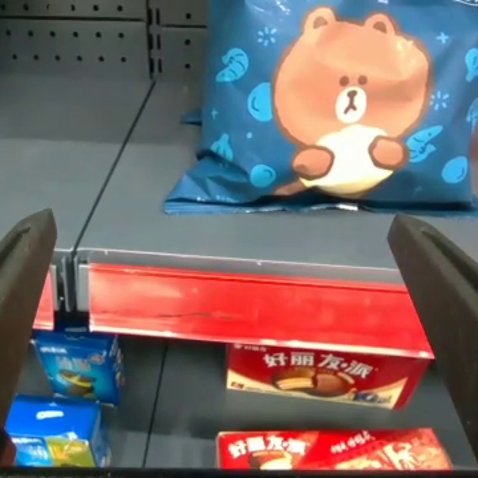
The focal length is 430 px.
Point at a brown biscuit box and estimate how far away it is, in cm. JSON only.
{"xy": [363, 379], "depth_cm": 61.4}
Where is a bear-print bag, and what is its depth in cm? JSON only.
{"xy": [343, 85], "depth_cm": 24.4}
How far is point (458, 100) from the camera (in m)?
0.250
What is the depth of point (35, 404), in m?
0.472
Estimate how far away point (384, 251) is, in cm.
25.9
